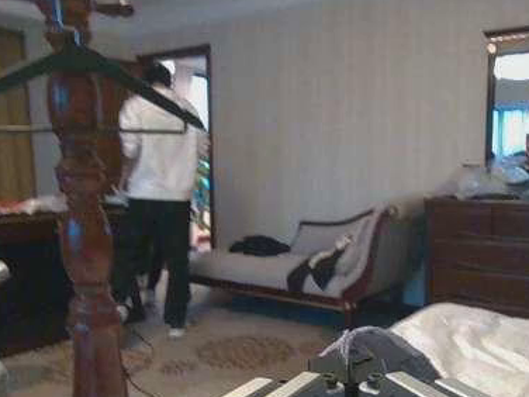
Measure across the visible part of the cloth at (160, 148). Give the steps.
Real size ~ 48.8 cm
Edge pixels: (123, 147), (203, 151)
Size in pixels = sqrt((203 - 123)**2 + (151 - 147)**2) = 80 px
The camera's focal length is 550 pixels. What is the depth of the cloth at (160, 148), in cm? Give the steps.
Depth = focal length * real size / size in pixels = 550 * 48.8 / 80 = 335.5 cm
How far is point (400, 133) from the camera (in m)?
3.835
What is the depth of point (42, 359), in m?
3.068
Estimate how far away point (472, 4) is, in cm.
347.3
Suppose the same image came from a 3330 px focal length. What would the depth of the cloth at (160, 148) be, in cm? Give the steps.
Depth = focal length * real size / size in pixels = 3330 * 48.8 / 80 = 2031.3 cm
